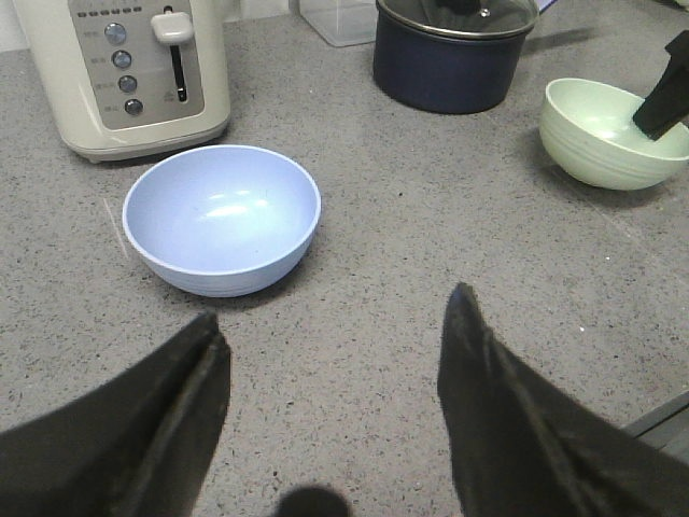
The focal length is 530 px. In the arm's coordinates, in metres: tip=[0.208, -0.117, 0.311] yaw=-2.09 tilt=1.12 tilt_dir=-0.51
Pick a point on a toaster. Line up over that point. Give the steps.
Toaster: at (132, 70)
Where the gripper would land: below the image
Gap right in the image ~ -0.162 m
Gap up in the image ~ 0.319 m
Image right, in the arm's axes = (cos(yaw), sin(yaw)) = (cos(-2.09), sin(-2.09)) = (-0.496, -0.868)
Image up, in the arm's axes = (-sin(yaw), cos(yaw)) = (0.868, -0.496)
Move = gap right * image right + gap up * image up = -0.162 * (-0.496, -0.868) + 0.319 * (0.868, -0.496) = (0.357, -0.018) m
New position = tip + move = (0.208, -0.117) + (0.357, -0.018) = (0.565, -0.135) m
Length of the move = sqrt(0.357**2 + (-0.018)**2) = 0.357 m
Lined up before the move (within 0.02 m)? 0.357 >= 0.02, so no
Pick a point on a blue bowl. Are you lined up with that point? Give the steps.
Blue bowl: at (221, 218)
Where the gripper would land: below the image
Gap right in the image ~ -0.093 m
Gap up in the image ~ 0.244 m
Image right, in the arm's axes = (cos(yaw), sin(yaw)) = (cos(-2.09), sin(-2.09)) = (-0.496, -0.868)
Image up, in the arm's axes = (-sin(yaw), cos(yaw)) = (0.868, -0.496)
Move = gap right * image right + gap up * image up = -0.093 * (-0.496, -0.868) + 0.244 * (0.868, -0.496) = (0.258, -0.040) m
New position = tip + move = (0.208, -0.117) + (0.258, -0.040) = (0.466, -0.157) m
Length of the move = sqrt(0.258**2 + (-0.040)**2) = 0.261 m
Lined up (within 0.02 m)? 0.261 >= 0.02, so no
